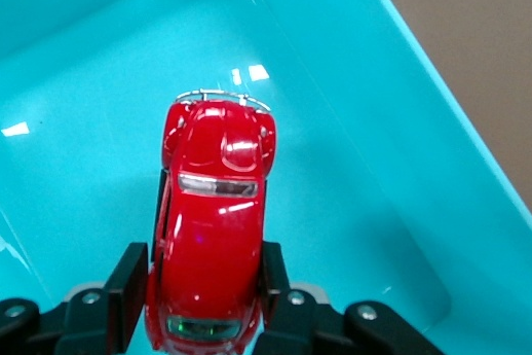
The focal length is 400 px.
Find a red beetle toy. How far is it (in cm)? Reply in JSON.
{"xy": [202, 310], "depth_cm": 13.0}
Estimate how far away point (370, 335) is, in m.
0.10
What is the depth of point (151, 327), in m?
0.14
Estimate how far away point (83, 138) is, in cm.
25.5
